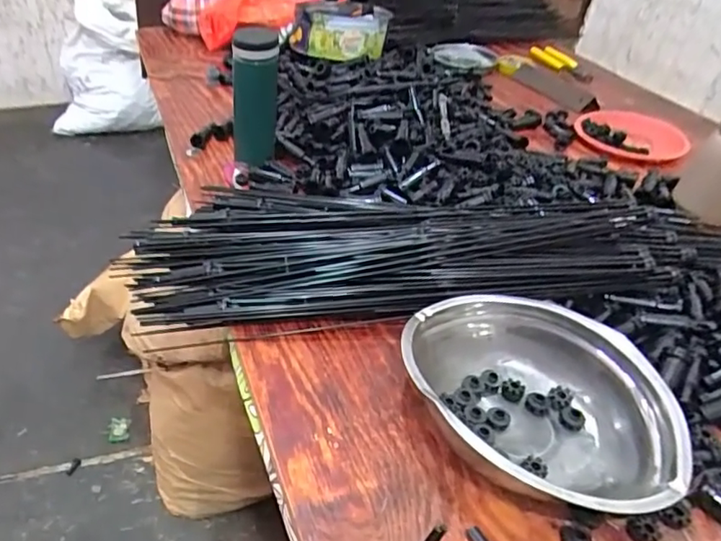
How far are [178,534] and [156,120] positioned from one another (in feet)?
6.262

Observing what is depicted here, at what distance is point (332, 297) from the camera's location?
581 mm

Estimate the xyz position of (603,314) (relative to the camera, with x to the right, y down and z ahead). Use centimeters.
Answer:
(23.5, 4.5, 62.5)

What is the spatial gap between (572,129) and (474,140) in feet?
0.858

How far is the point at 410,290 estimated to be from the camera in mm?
599

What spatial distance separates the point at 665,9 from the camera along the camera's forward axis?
2539 mm

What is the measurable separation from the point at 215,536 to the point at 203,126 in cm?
85.1

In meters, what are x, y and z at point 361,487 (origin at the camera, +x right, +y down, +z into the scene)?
(-0.003, 0.172, 0.452)

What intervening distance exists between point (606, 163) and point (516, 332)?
0.510m

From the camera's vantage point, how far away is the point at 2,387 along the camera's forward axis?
137.8 cm

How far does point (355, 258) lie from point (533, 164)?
1.264 ft

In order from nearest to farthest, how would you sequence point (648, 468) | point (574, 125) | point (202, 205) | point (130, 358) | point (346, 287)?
point (648, 468) < point (346, 287) < point (202, 205) < point (574, 125) < point (130, 358)

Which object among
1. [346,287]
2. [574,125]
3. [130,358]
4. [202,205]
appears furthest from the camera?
[130,358]

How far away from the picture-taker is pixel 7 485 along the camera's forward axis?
1141mm

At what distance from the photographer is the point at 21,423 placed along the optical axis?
4.235ft

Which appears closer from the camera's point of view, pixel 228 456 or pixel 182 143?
pixel 182 143

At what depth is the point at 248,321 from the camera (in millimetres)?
571

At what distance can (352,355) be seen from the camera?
22.41 inches

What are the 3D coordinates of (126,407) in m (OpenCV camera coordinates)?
(-0.602, 0.351, 1.355)

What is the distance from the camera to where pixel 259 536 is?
3.829 ft

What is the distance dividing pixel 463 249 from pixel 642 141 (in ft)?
1.831

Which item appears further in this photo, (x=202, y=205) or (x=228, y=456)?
(x=228, y=456)

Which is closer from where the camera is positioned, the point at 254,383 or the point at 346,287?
the point at 254,383
